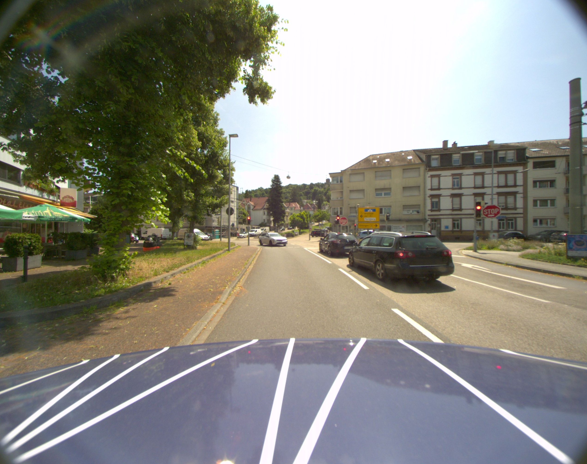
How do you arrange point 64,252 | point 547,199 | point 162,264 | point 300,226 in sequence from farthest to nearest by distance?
point 300,226 → point 547,199 → point 64,252 → point 162,264

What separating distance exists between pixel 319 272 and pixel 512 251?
50.8 ft

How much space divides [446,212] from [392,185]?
900 centimetres

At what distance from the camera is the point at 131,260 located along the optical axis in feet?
18.8

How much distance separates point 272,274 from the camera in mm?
8308

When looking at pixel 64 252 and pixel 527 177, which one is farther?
pixel 527 177

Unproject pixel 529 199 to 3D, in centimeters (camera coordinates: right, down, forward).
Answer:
(3441, -476, 3075)

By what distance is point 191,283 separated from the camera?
642 cm

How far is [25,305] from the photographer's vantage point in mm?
3658

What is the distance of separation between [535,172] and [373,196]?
22392 mm

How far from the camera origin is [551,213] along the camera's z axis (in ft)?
99.2

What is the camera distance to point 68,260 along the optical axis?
10021mm

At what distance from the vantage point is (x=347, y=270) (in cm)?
886

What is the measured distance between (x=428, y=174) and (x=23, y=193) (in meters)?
44.1

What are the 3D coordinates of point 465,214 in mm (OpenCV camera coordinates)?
(26196, -2574, 32188)

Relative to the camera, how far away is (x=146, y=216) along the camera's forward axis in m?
5.89

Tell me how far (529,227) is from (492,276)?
1410 inches

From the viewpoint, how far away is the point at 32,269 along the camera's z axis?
25.6 feet

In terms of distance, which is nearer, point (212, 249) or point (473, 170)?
point (212, 249)

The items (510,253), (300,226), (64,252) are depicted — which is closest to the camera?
(64,252)

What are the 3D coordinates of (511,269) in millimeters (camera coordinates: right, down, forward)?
(9020, 1543, 8709)

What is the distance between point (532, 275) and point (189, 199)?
16215 millimetres

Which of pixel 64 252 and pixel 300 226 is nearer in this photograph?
pixel 64 252
